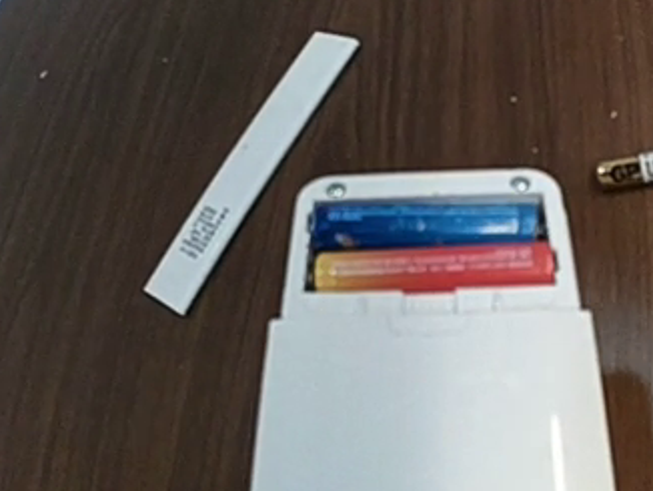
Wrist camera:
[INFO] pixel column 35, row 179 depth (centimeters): 40.5
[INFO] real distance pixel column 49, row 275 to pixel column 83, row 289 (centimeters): 3.5
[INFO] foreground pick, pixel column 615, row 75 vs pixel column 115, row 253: pixel column 615, row 75
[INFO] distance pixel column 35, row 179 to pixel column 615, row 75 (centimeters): 34.1
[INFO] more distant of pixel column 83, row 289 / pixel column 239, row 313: pixel column 83, row 289
